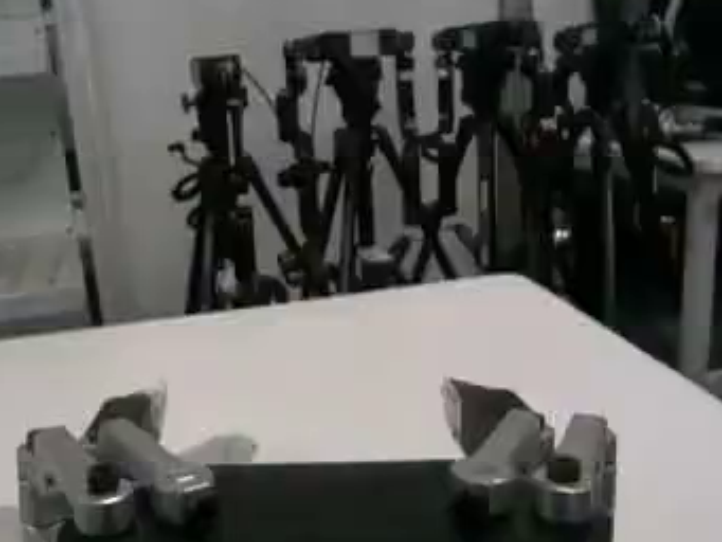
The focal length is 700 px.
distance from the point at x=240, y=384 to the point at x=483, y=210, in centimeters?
86.8 cm

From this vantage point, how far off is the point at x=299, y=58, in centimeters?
122.2 cm

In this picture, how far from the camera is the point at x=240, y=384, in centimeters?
56.9 cm

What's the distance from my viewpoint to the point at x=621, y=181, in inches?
57.4 in

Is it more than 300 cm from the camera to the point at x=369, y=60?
no

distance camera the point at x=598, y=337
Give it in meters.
0.619 m

